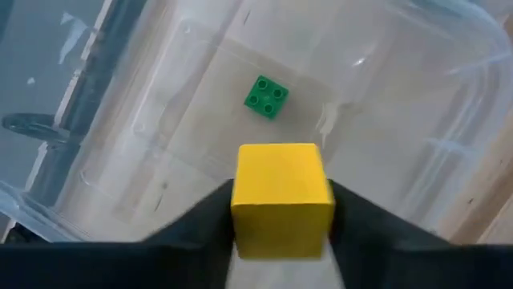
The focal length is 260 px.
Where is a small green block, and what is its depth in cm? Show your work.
Pixel: (266, 95)
Endpoints: (251, 89), (281, 106)
Apparent size = sqrt((281 - 251)^2 + (106 - 89)^2) = 34 px
True size: about 3.4 cm
Distance = focal length * true size / apparent size = 260 * 3.4 / 34 = 26.0 cm
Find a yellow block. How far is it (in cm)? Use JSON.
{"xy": [282, 197], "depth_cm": 8.1}
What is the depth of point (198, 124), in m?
0.276
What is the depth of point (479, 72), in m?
0.232
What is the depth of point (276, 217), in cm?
8.2
